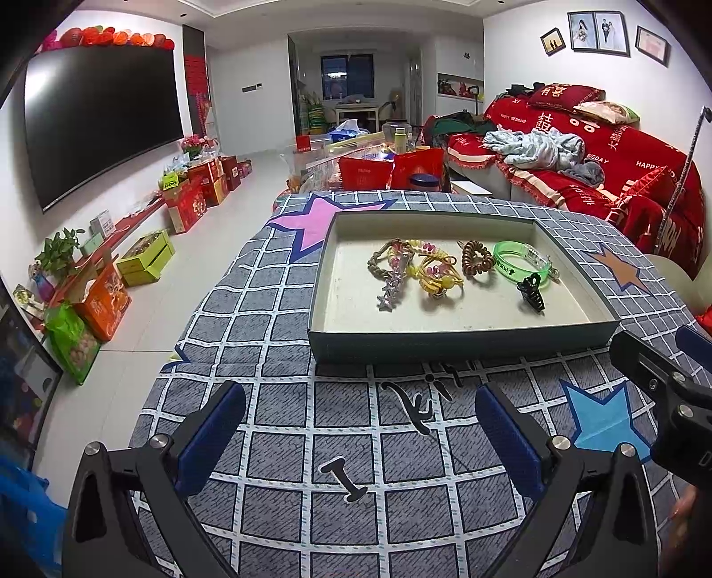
- Depth estimate for the point at (459, 147), please. Use centimetres. Round it. Digits only.
= 193
- Depth estimate for the point at (238, 297), please. Use centimetres. Round it. Digits only.
= 27
- Depth estimate for the point at (324, 170), please. Use centimetres. Round it. Digits only.
= 80
- Depth estimate for the point at (400, 424), please. Use centimetres. Round it. Digits only.
= 17
- Depth estimate for the point at (224, 324), please. Use centimetres. Round it. Digits only.
= 24
- Depth estimate for the point at (372, 339), please. Use centimetres. Round it. Digits only.
= 18
